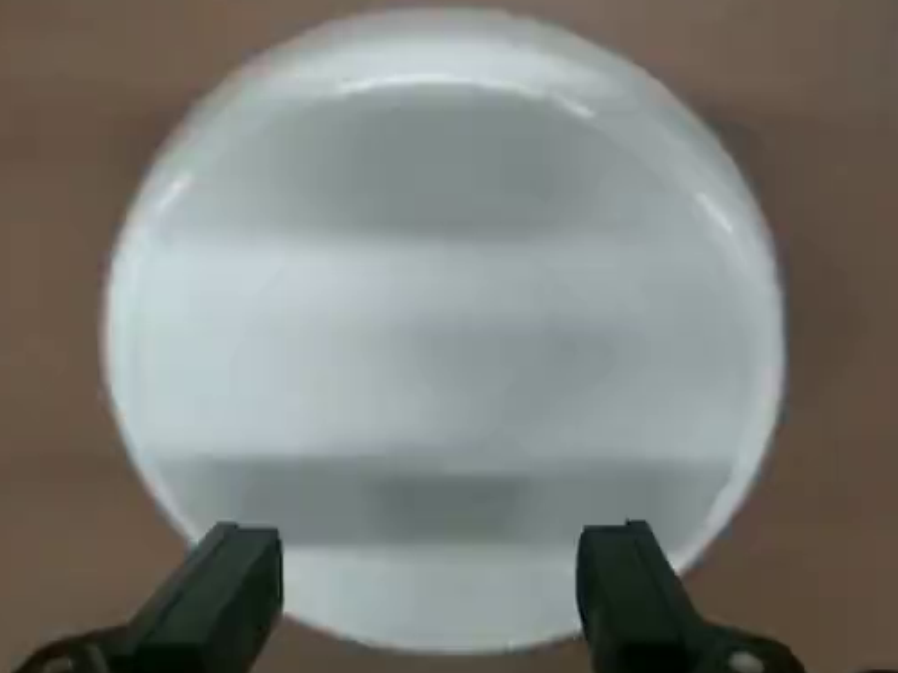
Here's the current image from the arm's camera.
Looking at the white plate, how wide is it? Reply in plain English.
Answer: Just about 164 millimetres.
